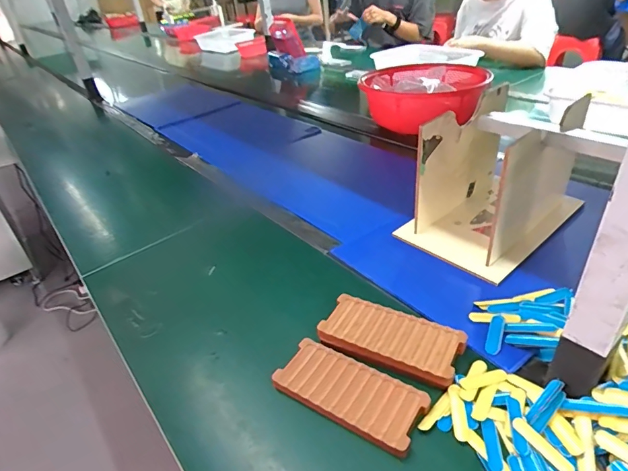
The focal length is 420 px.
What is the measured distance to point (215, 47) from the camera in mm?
2253

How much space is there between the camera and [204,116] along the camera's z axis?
1.49 meters

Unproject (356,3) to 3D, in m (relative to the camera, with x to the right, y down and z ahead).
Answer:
(0.225, -1.232, 2.222)

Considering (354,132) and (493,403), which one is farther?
(354,132)

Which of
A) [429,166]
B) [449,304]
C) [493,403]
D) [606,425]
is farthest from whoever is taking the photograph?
[429,166]

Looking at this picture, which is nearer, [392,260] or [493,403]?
[493,403]

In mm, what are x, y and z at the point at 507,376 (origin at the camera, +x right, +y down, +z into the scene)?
(226, 165, 491)

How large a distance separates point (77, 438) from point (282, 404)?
1538mm

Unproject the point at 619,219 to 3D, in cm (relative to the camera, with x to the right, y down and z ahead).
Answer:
(23.9, -1.3, 32.7)

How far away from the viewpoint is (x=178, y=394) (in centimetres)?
52.7

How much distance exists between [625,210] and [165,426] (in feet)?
1.67

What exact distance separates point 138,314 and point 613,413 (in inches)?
24.45

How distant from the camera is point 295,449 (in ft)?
1.48

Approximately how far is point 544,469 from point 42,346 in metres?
1.88

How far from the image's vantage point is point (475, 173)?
0.81m

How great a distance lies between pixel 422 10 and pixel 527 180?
1.82 meters

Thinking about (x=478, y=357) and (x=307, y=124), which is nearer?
(x=478, y=357)

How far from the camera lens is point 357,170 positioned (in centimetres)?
121.5

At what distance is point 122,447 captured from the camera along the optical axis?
1.64 metres

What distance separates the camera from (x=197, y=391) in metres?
0.53

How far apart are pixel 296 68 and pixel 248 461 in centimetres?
168.3

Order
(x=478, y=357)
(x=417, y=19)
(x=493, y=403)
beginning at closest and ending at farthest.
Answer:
(x=493, y=403)
(x=478, y=357)
(x=417, y=19)

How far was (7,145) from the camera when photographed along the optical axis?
1547 mm
